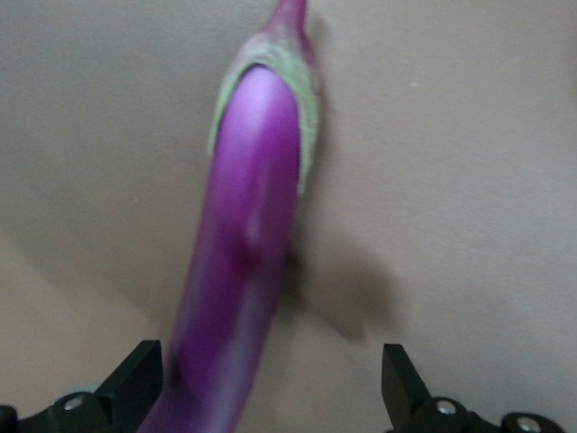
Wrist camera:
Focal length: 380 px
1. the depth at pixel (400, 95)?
15.1 centimeters
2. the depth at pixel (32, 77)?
17.4 centimeters
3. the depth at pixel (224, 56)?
16.0 centimeters
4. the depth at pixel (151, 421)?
15.1 centimeters
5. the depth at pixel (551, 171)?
14.6 centimeters
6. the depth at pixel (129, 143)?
17.1 centimeters
